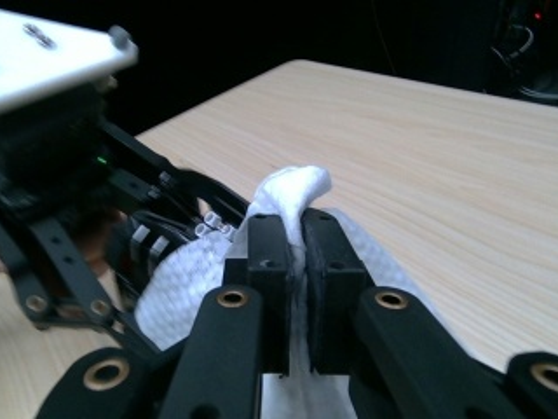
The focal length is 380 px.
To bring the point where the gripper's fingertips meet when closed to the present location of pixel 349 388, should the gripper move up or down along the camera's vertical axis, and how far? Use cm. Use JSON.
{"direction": "down", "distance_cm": 2.9}

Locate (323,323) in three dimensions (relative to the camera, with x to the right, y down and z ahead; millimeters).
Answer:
(9, 23, 78)

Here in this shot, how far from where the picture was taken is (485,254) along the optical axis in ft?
0.944

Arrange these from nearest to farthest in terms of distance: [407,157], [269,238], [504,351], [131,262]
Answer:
[269,238], [131,262], [504,351], [407,157]

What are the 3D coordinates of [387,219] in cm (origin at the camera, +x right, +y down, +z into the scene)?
(9.1, 0.8, 32.8)

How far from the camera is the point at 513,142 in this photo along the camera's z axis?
1.281 ft

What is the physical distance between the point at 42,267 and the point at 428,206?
293 millimetres

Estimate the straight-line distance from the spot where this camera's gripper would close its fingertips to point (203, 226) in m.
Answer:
0.057

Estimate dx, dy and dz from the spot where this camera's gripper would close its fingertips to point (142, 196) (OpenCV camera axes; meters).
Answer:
(-0.062, -0.015, 0.053)

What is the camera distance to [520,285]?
0.864 ft

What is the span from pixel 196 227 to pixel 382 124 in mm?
347

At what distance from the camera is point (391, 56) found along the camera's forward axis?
1.510 metres

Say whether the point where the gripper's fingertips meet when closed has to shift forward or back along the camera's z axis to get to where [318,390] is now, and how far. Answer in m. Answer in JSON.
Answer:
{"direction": "back", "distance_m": 0.024}

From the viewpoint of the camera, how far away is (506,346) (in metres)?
0.232

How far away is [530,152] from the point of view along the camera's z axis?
37.3 cm

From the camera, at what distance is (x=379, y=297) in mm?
72

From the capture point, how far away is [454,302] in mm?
259

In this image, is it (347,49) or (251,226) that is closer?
(251,226)

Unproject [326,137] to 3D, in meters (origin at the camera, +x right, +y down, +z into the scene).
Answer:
(0.055, -0.085, 0.448)

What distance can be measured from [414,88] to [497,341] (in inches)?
14.58

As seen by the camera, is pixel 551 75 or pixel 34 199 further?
pixel 551 75

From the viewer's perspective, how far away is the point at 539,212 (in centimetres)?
31.4

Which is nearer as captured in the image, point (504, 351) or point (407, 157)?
point (504, 351)

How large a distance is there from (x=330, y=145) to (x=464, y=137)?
13.8 centimetres

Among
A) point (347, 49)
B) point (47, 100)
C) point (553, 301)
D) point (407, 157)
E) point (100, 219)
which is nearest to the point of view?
point (47, 100)

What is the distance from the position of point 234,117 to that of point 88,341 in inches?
13.73

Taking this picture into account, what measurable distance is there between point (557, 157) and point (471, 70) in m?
1.268
